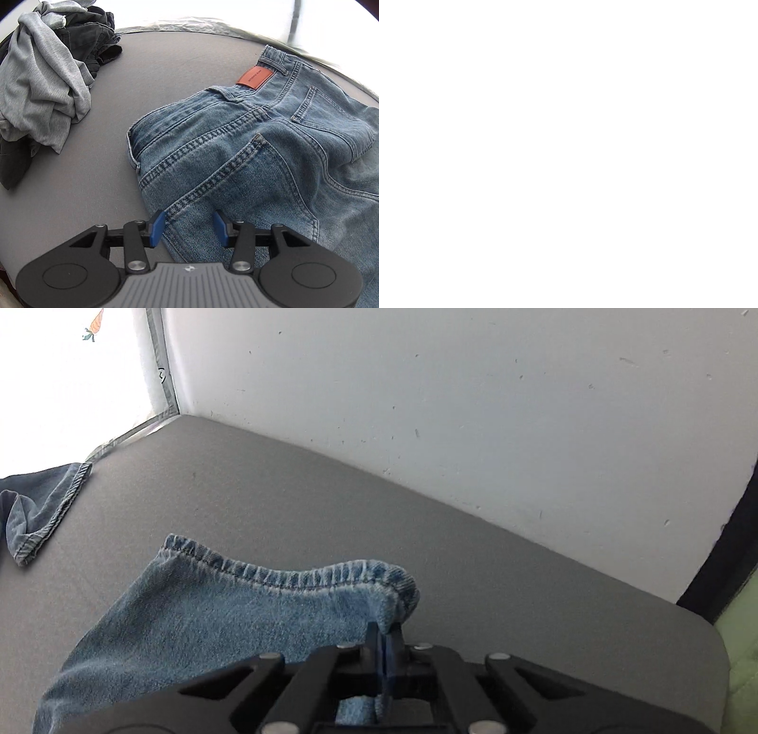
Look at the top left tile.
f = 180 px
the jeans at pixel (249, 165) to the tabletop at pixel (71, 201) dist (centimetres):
21.4
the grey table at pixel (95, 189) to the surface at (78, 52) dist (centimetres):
31.5
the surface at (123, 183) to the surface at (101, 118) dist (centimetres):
13.1
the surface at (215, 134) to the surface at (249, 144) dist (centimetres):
3.4
